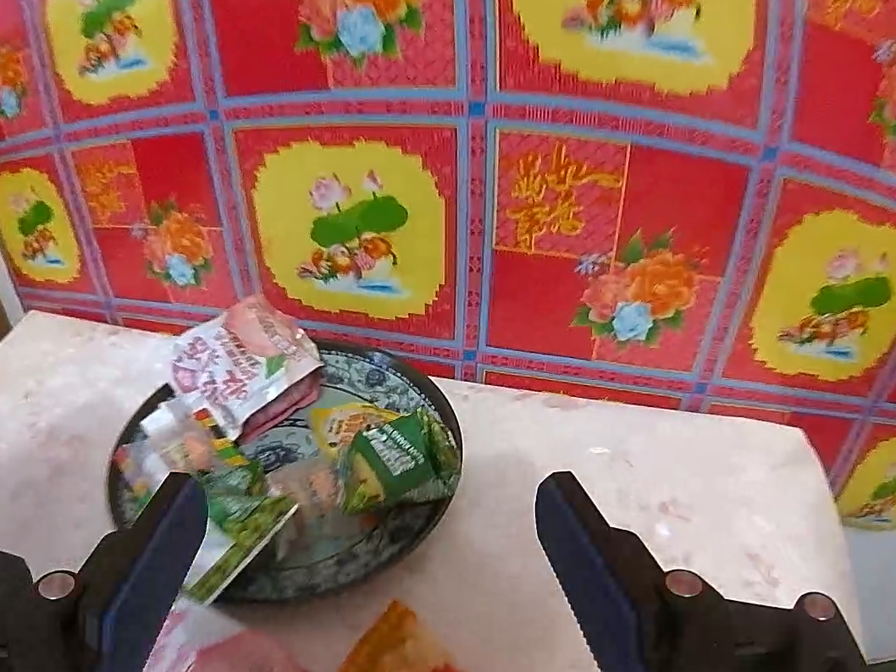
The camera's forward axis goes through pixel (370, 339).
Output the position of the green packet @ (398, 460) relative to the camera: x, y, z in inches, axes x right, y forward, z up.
(0.4, 7.8, -1.9)
